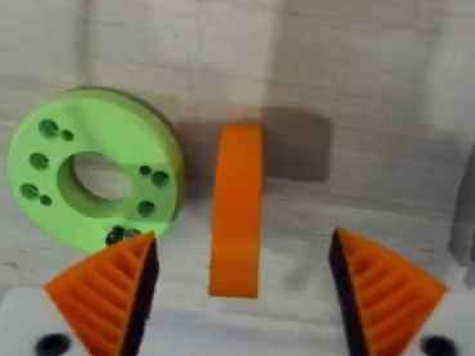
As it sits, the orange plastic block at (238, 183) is 0.09 metres tall.
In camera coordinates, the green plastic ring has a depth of 0.24 metres.
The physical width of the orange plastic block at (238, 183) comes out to 0.02 metres.
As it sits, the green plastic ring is 0.02 metres tall.
